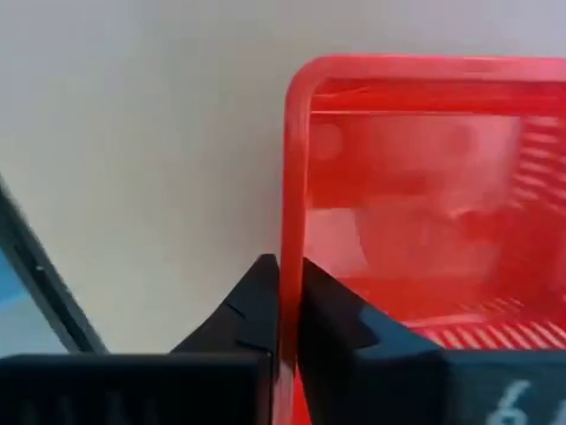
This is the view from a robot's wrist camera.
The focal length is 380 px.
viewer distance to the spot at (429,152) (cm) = 19.2
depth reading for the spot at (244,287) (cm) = 8.2
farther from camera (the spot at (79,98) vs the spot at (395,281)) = spot at (395,281)
